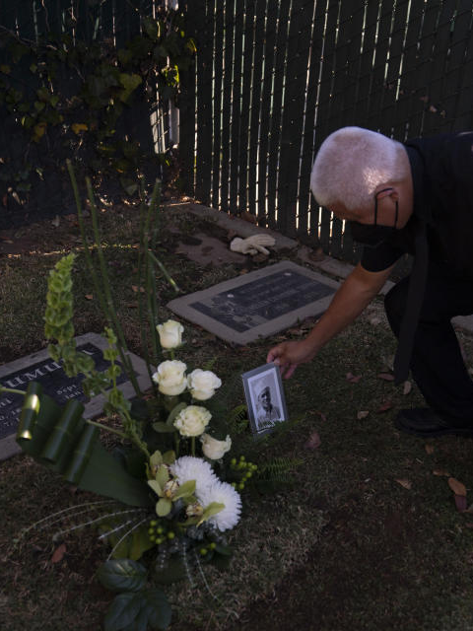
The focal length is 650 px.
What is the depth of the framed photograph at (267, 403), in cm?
269.9
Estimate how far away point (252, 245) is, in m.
4.94
